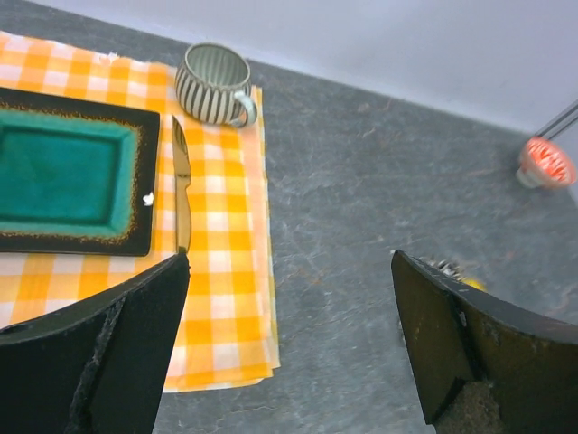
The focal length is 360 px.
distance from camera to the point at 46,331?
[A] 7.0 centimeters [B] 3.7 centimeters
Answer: A
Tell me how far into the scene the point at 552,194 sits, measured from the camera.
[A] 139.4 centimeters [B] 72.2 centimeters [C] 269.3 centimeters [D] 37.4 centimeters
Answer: B
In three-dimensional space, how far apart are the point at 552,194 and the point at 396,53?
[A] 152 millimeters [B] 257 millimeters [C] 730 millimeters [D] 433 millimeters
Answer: D
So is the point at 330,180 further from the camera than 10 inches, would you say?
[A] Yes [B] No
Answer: A
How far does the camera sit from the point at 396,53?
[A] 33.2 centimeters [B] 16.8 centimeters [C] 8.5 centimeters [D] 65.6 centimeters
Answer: D
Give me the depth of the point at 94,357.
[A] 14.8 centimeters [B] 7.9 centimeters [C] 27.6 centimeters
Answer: B
